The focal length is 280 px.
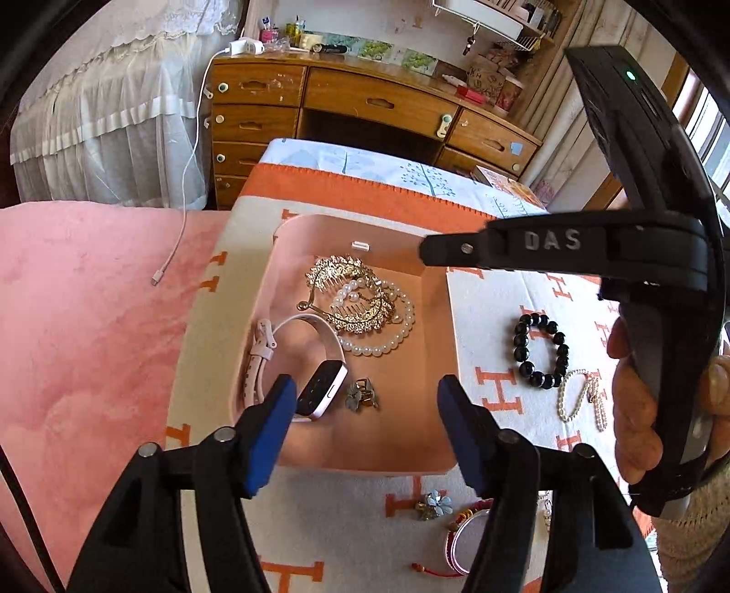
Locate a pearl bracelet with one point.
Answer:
(394, 344)

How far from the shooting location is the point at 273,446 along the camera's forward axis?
3.13 inches

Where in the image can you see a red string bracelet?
[461, 534]

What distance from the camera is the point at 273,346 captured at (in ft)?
0.47

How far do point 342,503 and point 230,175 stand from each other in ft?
3.80

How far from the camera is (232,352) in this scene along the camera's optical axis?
18.1 centimetres

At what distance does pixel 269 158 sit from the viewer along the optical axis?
32.5cm

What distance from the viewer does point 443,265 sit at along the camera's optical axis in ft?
0.49

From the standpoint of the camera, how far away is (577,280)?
358 mm

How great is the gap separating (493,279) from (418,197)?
14.5 centimetres

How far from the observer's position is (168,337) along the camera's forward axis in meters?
0.29

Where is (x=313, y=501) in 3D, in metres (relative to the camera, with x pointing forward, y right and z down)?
(0.142, -0.031, 0.118)

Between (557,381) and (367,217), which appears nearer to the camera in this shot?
(557,381)

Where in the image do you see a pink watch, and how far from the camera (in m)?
(320, 388), 0.163 m

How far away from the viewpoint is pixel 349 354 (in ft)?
0.66

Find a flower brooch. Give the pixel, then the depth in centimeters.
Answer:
(431, 504), 14.3 centimeters

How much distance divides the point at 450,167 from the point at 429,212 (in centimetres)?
72.9

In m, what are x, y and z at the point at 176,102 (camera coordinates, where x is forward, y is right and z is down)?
(0.593, -0.634, -0.703)

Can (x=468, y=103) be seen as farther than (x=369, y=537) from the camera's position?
Yes

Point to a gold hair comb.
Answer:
[351,297]

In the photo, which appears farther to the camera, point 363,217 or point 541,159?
point 541,159

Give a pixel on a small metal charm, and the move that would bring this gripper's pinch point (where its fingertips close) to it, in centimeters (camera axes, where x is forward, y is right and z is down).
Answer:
[361, 395], offset (4.8, -0.1, 2.1)

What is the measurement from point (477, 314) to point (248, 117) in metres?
0.96
